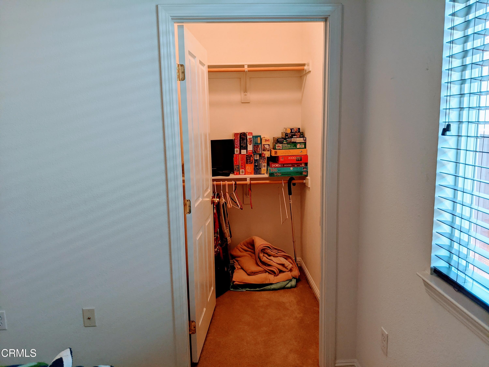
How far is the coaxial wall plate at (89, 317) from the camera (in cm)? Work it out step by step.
Edge pixels: (88, 308), (90, 326)
Real size ≈ 10.4 cm
Apparent size = sqrt((90 - 88)^2 + (326 - 308)^2) = 18 px
Focal length ≈ 380 px
Distance = focal length * real size / apparent size = 380 * 10.4 / 18 = 219.6 cm
